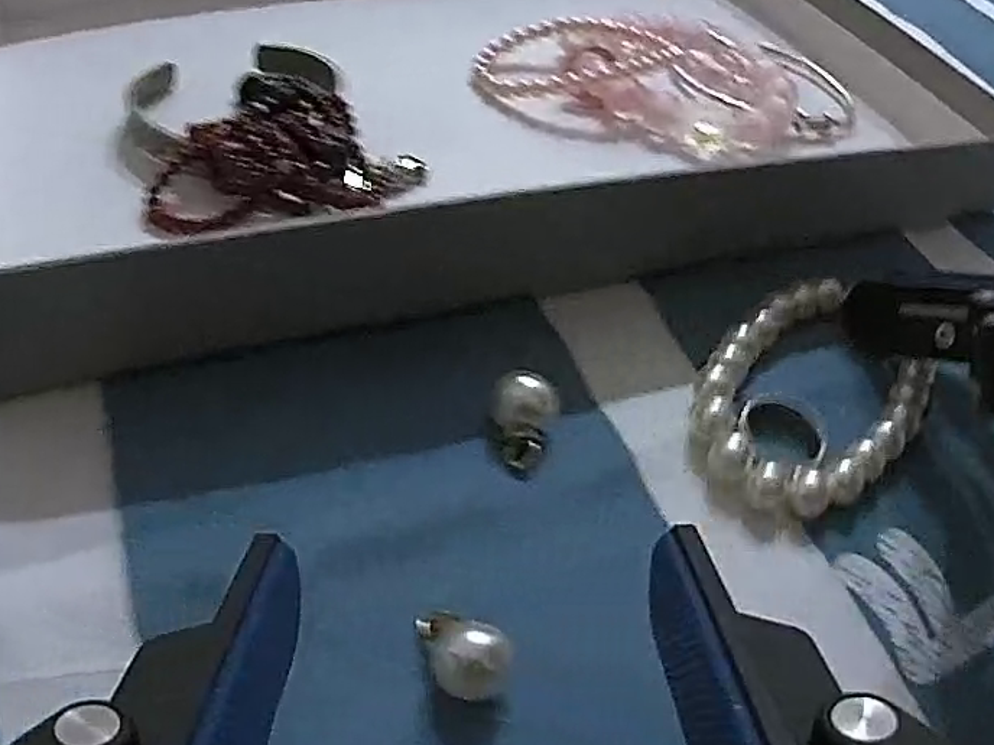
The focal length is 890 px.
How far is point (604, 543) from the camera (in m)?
0.168
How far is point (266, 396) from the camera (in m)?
0.185
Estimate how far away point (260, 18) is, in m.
0.315
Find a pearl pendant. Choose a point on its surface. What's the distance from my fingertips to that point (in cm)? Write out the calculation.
Where the fingertips would meet: at (474, 559), depth ≈ 13.1 cm
Pearl pendant: at (465, 650), depth ≈ 13.8 cm
Ahead = object depth − fingertip depth = 13.8 − 13.1 = 0.7 cm
Right of the fingertips ≈ -0.1 cm
Down from the fingertips ≈ 1.8 cm
Straight-line distance = √(ahead² + right² + down²) = √(0.7² + (-0.1)² + 1.8²) = 1.9 cm
